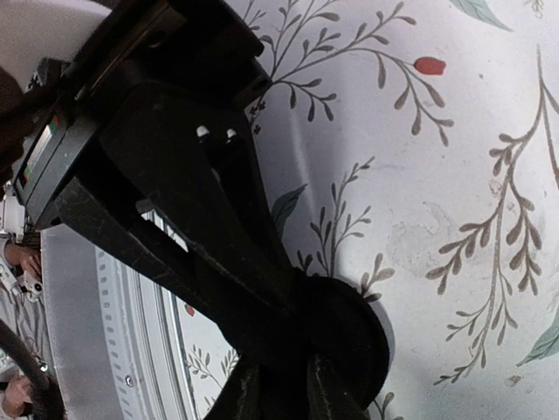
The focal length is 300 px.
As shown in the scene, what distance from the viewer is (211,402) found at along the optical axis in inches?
2.41

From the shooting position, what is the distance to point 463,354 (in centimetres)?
7.1

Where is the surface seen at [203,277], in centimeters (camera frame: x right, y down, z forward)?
(-2.3, 2.1, 8.7)

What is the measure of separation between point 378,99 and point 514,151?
0.160 feet

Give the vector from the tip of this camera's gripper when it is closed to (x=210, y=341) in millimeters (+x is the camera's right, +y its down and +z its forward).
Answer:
(-37, 15, 44)

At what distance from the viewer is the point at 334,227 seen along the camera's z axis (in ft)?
0.335

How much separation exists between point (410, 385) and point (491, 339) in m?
0.030

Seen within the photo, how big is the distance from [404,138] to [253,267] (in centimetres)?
6.2

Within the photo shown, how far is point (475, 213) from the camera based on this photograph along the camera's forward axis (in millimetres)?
74

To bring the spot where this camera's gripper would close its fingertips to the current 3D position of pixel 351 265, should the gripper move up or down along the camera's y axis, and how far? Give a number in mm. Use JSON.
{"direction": "up", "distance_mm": 33}

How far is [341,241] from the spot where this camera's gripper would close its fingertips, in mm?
46

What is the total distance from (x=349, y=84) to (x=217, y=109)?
50 millimetres

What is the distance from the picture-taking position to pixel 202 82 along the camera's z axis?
0.100 metres

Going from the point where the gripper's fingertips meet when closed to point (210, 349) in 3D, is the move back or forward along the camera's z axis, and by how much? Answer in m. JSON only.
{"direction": "forward", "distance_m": 0.042}

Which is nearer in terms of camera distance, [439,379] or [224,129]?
[439,379]

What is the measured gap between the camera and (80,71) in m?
0.065

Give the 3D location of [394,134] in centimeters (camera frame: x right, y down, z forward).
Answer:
(3.7, -2.4, 9.1)

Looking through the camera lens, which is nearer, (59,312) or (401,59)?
(401,59)

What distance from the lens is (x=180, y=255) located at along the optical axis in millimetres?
91

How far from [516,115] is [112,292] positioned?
10.63 inches

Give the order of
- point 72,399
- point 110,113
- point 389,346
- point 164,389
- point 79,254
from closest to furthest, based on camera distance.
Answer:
1. point 110,113
2. point 389,346
3. point 164,389
4. point 79,254
5. point 72,399

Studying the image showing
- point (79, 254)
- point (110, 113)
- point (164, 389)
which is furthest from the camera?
point (79, 254)

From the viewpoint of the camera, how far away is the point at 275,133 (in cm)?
12.2

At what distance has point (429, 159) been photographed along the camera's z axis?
8.4 cm

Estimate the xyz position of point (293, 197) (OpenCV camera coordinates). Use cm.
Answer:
(0.5, -0.4, 11.3)

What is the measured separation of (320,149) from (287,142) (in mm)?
16
